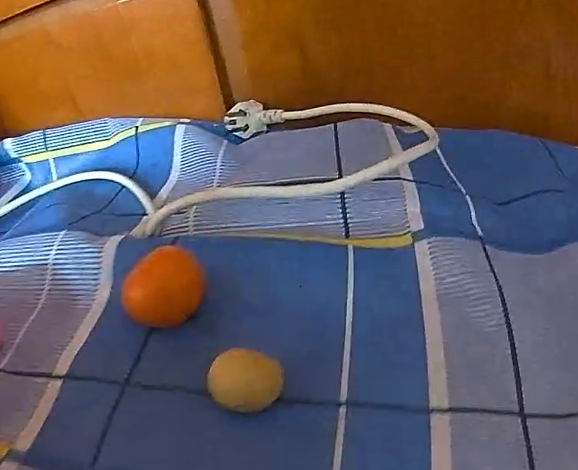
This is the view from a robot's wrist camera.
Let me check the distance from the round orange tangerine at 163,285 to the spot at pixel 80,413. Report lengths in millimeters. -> The distance is about 70 millimeters.
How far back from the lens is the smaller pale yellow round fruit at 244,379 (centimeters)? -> The camera is 18.2 centimeters from the smaller pale yellow round fruit at 244,379.
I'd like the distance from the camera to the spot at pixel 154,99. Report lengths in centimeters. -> The depth is 41.4 centimeters.
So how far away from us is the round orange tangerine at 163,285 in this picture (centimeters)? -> Estimated at 22.2 centimeters.
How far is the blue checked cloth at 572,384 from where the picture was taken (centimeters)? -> Depth: 18.4 centimeters.
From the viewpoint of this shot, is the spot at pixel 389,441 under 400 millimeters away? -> Yes.
